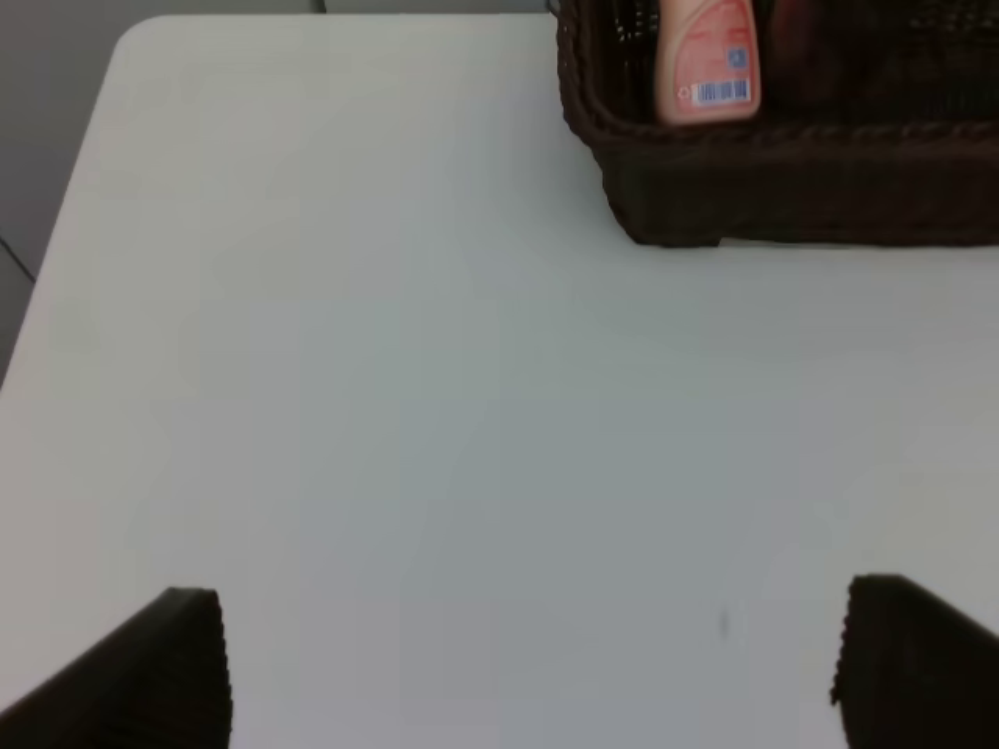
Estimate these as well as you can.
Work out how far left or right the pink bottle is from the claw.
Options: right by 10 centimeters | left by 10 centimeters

right by 10 centimeters

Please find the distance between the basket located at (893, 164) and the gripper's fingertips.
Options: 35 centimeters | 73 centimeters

35 centimeters

